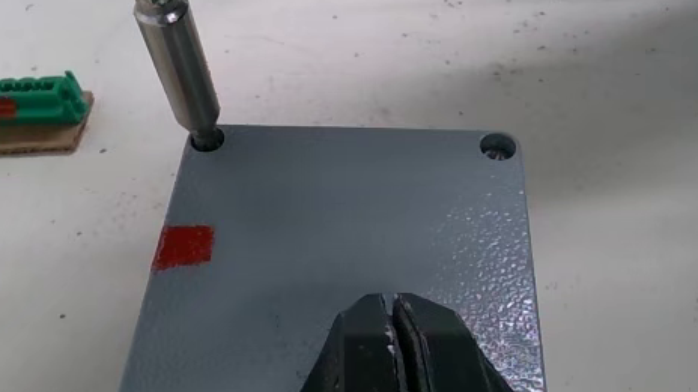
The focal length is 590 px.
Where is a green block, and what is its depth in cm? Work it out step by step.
Position in the image: (29, 101)
Edges: (9, 78), (10, 123)
Apparent span = √((10 - 9)² + (123 - 78)²) = 45 px
True span ≈ 1.5 cm
Distance from the camera = focal length · true span / apparent span = 590 · 1.5 / 45 = 19.7 cm
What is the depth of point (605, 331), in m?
0.16
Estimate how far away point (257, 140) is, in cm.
12.5
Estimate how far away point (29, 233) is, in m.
0.19
